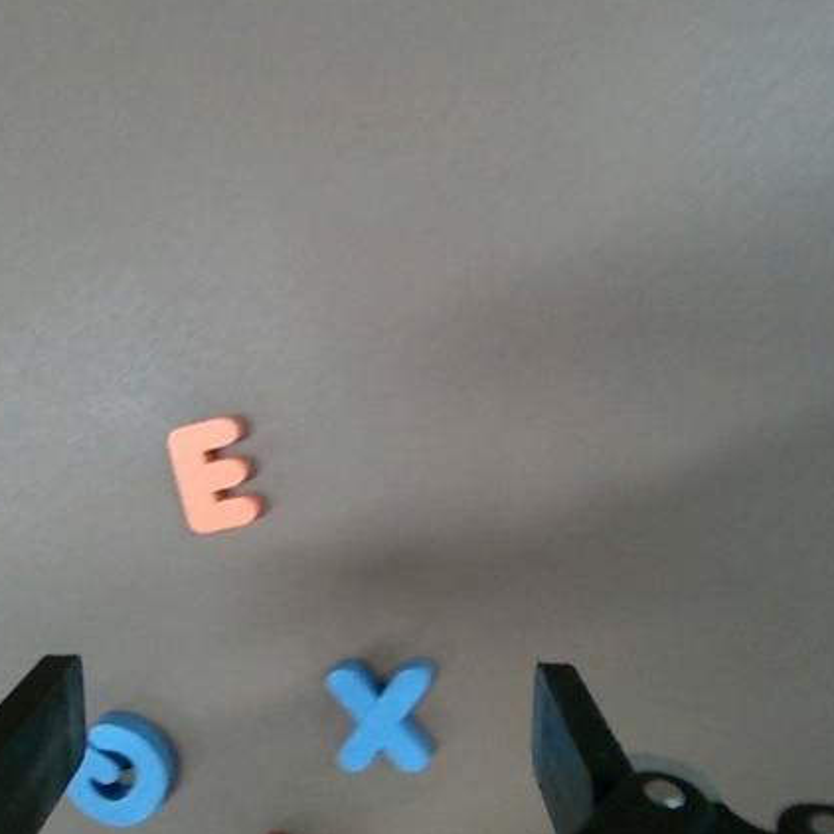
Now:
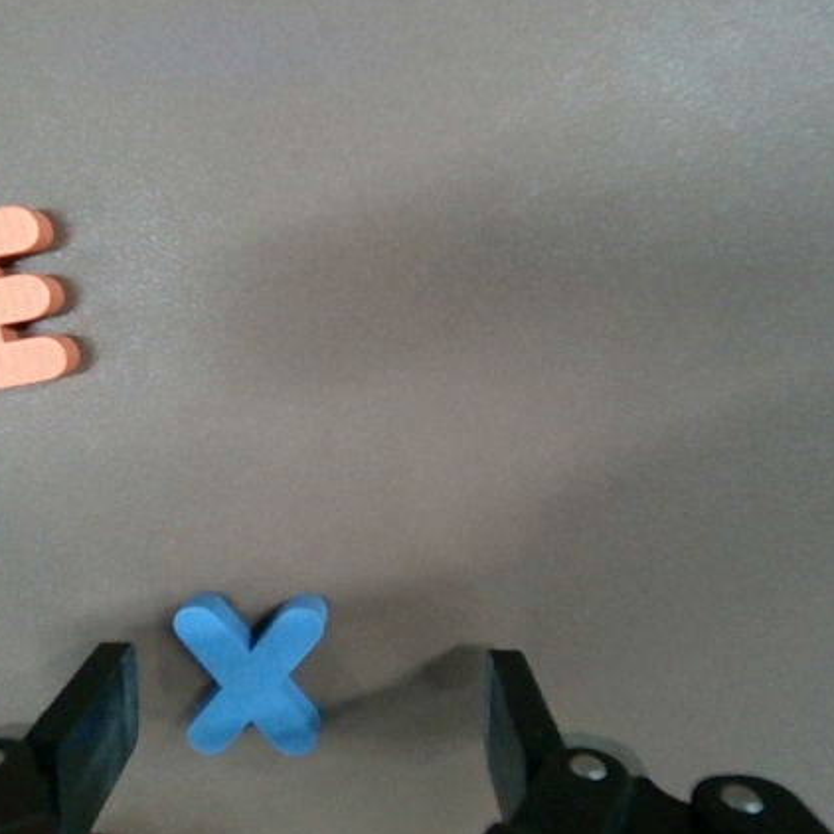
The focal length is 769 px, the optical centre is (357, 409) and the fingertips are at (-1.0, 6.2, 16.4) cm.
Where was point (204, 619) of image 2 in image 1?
[346, 677]
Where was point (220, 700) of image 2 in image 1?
[358, 735]
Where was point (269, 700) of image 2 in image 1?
[393, 733]
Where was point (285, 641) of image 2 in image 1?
[402, 690]
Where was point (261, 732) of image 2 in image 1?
[388, 756]
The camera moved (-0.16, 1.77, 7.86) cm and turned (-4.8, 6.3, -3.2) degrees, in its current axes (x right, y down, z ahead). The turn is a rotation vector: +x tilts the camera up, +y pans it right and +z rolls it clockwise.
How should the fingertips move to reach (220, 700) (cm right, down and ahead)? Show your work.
In image 1: (358, 735)
Lens distortion: small
Corrected for the turn = (358, 735) rotated by (4.8, -6.3, 3.2) degrees = (258, 661)
Disparity in y = 661 - 700 = -39 px
Pixels from centre = 661 - 409 = 252 px
Depth = (focal length × move down - pixels from centre × move ahead) / disparity = (769 × 1.77 - 252 × 7.86) / (-39) = (1361.13 - 1980.72) / (-39) = -619.59 / (-39) = 15.9 cm
Right of the camera = (x - centre x) × depth / focal length = (220 - 357) × 15.9 / 769 = -2.8 cm
Down from the camera = (y - centre y) × depth / focal length = (700 - 409) × 15.9 / 769 = 6.0 cm
From the fingertips = (right, down, depth) - fingertips = (-2.8, 6.0, 15.9) - (-1.0, 6.2, 16.4) = (-1.8, -0.2, -0.5) cm
Would the fingertips close on that exact spot? yes
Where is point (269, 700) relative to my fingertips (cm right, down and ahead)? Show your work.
In image 1: (393, 733)
Lens distortion: small
Corrected for the turn = (393, 733) rotated by (4.8, -6.3, 3.2) degrees = (293, 659)
Disparity in y = 659 - 700 = -41 px
Pixels from centre = 659 - 409 = 250 px
Depth = (focal length × move down - pixels from centre × move ahead) / disparity = (769 × 1.77 - 250 × 7.86) / (-41) = (1361.13 - 1965) / (-41) = -603.87 / (-41) = 14.7 cm
Right of the camera = (x - centre x) × depth / focal length = (269 - 357) × 14.7 / 769 = -1.7 cm
Down from the camera = (y - centre y) × depth / focal length = (700 - 409) × 14.7 / 769 = 5.6 cm
From the fingertips = (right, down, depth) - fingertips = (-1.7, 5.6, 14.7) - (-1.0, 6.2, 16.4) = (-0.7, -0.6, -1.7) cm
Would the fingertips close on that exact spot? yes
